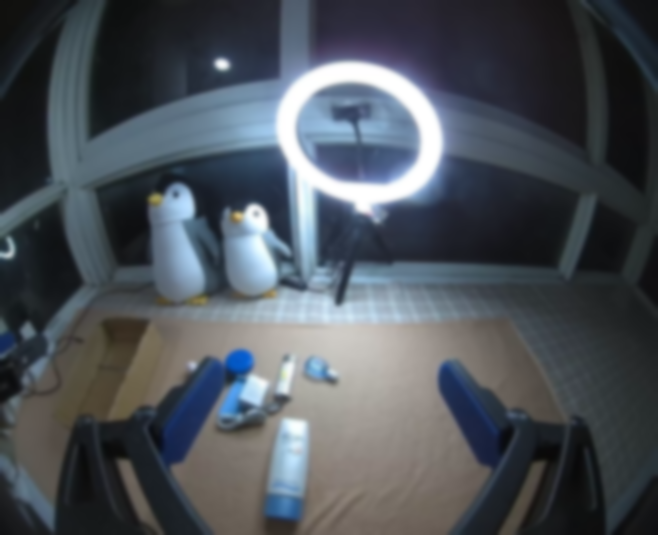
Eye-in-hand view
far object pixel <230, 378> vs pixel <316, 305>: pixel <316, 305>
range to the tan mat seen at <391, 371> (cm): 39
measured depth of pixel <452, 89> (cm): 37
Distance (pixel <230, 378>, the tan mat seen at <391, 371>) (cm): 26
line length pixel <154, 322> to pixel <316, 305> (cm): 38
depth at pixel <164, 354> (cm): 41
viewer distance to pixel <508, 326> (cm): 46
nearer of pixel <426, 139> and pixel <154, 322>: pixel <426, 139>
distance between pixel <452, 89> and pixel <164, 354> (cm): 80
